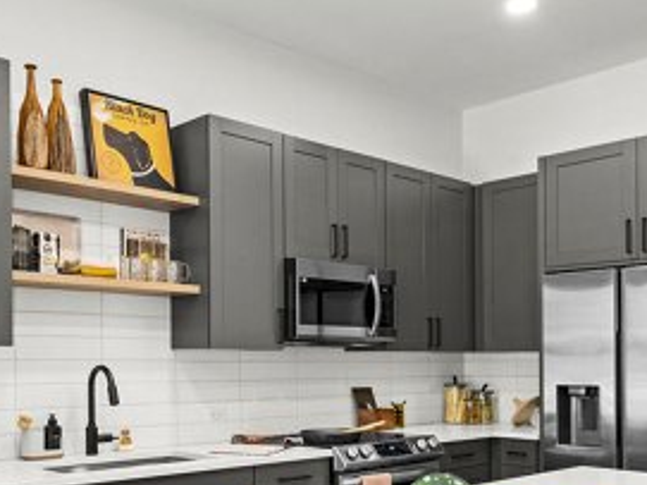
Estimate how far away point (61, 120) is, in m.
3.432
